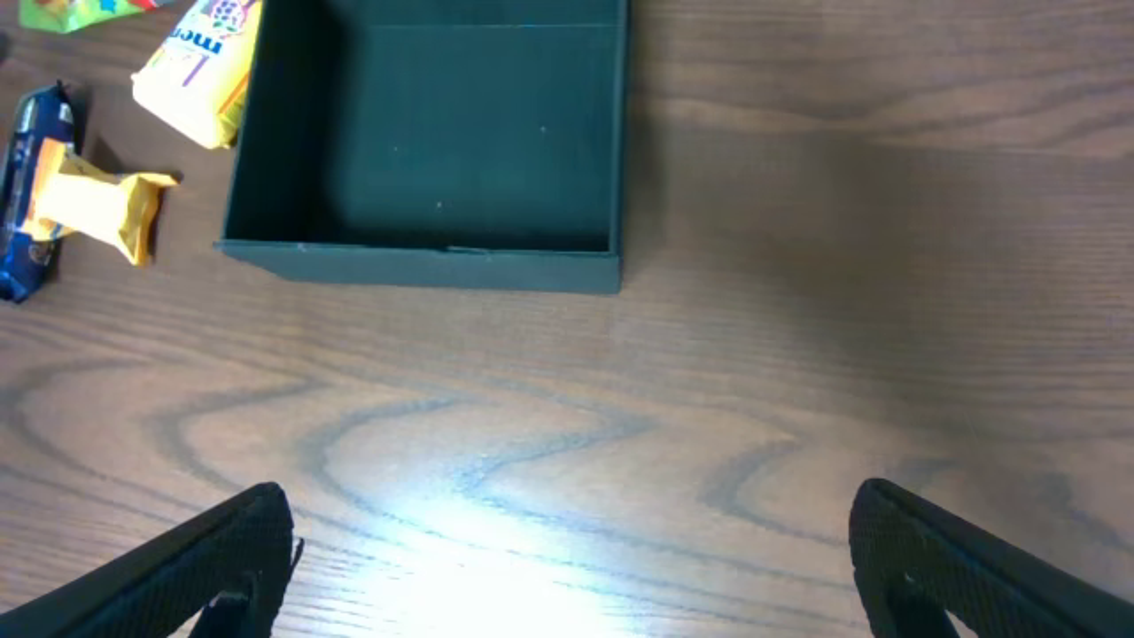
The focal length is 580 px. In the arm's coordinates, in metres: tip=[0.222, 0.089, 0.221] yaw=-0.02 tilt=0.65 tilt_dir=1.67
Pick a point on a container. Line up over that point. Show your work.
Container: at (427, 176)
Where the gripper would land: (602, 466)
Offset right in the image ≈ -0.108 m
Offset up in the image ≈ 0.177 m
Image right, in the arm's axes = (cos(yaw), sin(yaw)) = (cos(-0.02), sin(-0.02)) = (1.000, -0.020)
Image up, in the arm's axes = (-sin(yaw), cos(yaw)) = (0.020, 1.000)
Move = offset right × image right + offset up × image up = -0.108 × (1.000, -0.020) + 0.177 × (0.020, 1.000) = (-0.104, 0.179) m
New position = tip + move = (0.222, 0.089) + (-0.104, 0.179) = (0.118, 0.268) m
Distance to move = √((-0.104)² + 0.179²) = 0.207 m
Lined up already (within 0.02 m)? 0.207 ≥ 0.02, so no
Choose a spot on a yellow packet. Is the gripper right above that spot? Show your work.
Yellow packet: at (96, 202)
Where the gripper would land: (602, 466)
Offset right in the image ≈ -0.304 m
Offset up in the image ≈ 0.154 m
Image right, in the arm's axes = (cos(yaw), sin(yaw)) = (cos(-0.02), sin(-0.02)) = (1.000, -0.020)
Image up, in the arm's axes = (-sin(yaw), cos(yaw)) = (0.020, 1.000)
Move = offset right × image right + offset up × image up = -0.304 × (1.000, -0.020) + 0.154 × (0.020, 1.000) = (-0.301, 0.160) m
New position = tip + move = (0.222, 0.089) + (-0.301, 0.160) = (-0.079, 0.249) m
Distance to move = √((-0.301)² + 0.160²) = 0.341 m
Lined up (within 0.02 m)? 0.341 ≥ 0.02, so no
